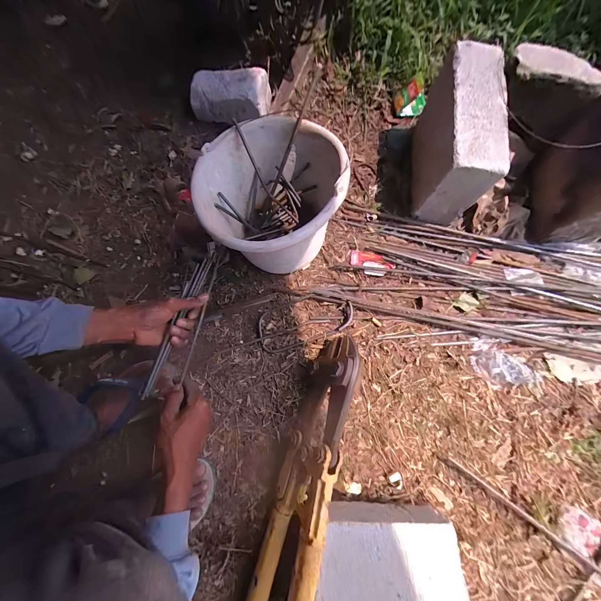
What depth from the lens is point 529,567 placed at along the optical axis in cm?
40.5

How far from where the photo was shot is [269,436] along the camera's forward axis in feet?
1.576

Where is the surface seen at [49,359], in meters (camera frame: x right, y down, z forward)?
(-0.475, 0.112, 0.488)

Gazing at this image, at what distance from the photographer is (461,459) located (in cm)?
45.2

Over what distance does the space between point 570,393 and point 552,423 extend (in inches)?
2.84

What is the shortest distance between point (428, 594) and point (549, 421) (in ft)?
1.178

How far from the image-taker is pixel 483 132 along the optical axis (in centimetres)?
46.2

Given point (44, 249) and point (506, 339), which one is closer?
point (506, 339)

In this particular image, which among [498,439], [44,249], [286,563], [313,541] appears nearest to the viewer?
[313,541]

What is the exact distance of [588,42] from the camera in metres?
0.664

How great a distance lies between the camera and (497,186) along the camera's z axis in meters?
0.614

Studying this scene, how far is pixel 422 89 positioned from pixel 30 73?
3.345ft

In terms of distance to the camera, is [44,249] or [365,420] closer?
[365,420]

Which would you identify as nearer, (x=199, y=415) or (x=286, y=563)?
(x=199, y=415)

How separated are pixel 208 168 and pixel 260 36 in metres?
0.529

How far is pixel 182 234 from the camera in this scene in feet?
1.965

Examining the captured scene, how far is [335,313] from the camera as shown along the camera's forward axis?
1.814 feet

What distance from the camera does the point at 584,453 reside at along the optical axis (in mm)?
455

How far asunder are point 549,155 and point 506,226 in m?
0.194

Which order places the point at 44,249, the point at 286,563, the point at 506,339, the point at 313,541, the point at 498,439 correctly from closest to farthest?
the point at 313,541 → the point at 286,563 → the point at 498,439 → the point at 506,339 → the point at 44,249

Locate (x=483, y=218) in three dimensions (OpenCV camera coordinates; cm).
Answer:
(44.2, -19.9, 62.1)

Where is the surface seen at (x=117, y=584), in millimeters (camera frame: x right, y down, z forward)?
(-101, 156, 142)

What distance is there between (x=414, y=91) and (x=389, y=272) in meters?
0.484
